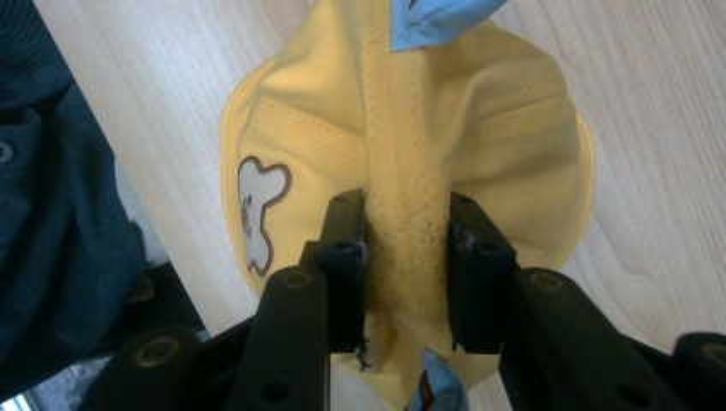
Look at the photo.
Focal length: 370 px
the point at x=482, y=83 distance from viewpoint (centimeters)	10.3
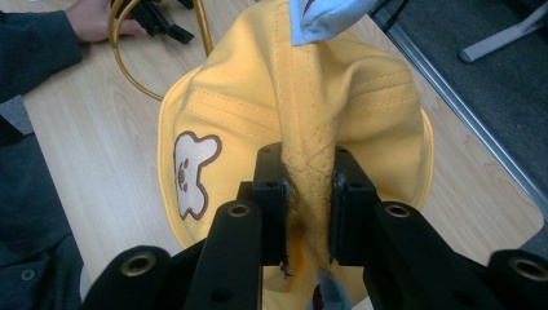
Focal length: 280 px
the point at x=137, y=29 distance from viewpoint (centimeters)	45.6
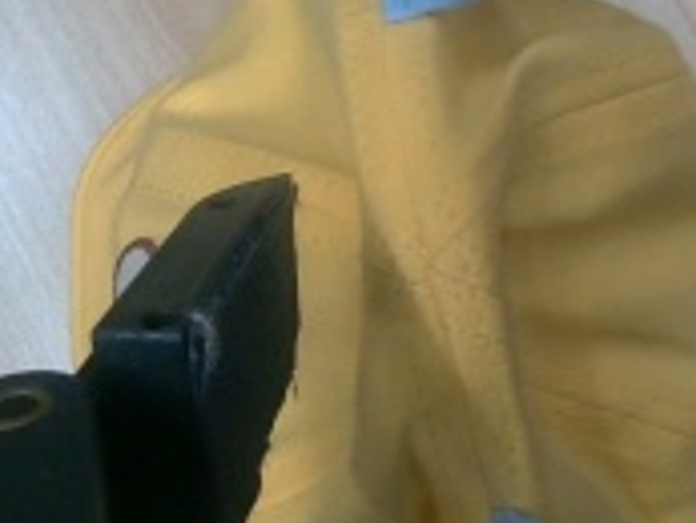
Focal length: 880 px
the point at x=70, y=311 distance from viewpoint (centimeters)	25.6
